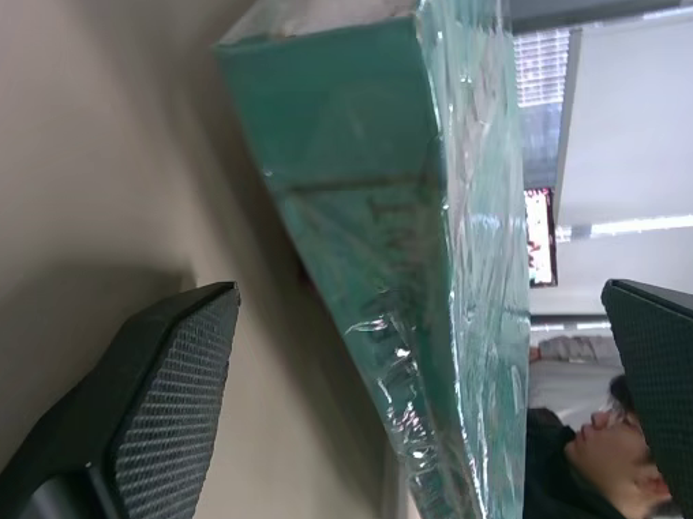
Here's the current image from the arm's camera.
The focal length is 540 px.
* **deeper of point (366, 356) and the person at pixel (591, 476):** The person at pixel (591, 476)
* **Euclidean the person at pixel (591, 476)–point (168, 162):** 100cm
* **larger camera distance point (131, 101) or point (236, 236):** Point (236, 236)
